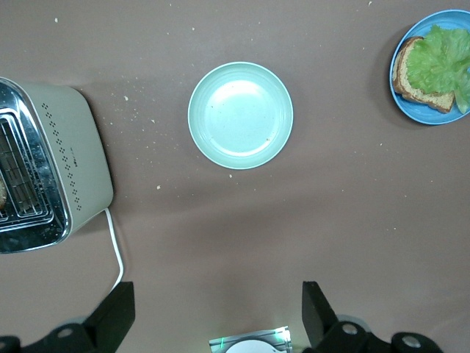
Input: If this photo were flipped top to bottom, which half would the toaster at pixel (56,185) appear in, right or left?
Output: left
Input: Nudging the toaster at pixel (56,185) so it sits nearer the image's vertical centre line means moving it which way, right or left?
Output: right
